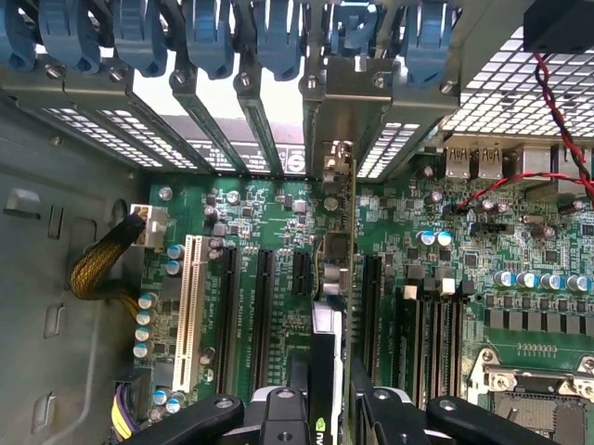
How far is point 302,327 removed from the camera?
0.21 m

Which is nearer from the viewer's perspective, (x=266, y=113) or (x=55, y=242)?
(x=266, y=113)

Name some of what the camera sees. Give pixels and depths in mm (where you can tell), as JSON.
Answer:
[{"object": "gpu", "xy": [325, 353]}, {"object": "green motherboard", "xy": [261, 208], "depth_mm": 220}]

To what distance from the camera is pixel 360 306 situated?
0.21 m

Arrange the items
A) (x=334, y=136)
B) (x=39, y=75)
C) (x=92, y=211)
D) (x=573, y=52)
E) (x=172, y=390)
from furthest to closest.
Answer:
(x=172, y=390)
(x=92, y=211)
(x=334, y=136)
(x=39, y=75)
(x=573, y=52)

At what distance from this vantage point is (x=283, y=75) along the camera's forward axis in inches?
4.19

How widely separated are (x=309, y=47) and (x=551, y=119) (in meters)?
0.12

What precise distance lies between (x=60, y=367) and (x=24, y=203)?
77mm

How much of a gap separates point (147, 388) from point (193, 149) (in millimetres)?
137

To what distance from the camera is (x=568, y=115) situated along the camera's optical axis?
0.15 meters

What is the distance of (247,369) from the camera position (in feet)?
0.69

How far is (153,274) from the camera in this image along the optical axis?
8.57 inches

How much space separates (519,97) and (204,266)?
0.17m

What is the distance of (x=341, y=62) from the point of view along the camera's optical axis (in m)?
0.11

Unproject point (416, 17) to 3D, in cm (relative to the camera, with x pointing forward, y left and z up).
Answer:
(9.5, -3.2, 5.5)

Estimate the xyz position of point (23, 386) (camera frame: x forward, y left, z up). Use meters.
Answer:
(0.143, 0.108, -0.063)

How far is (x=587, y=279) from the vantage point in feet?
0.67

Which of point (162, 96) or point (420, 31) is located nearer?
point (420, 31)
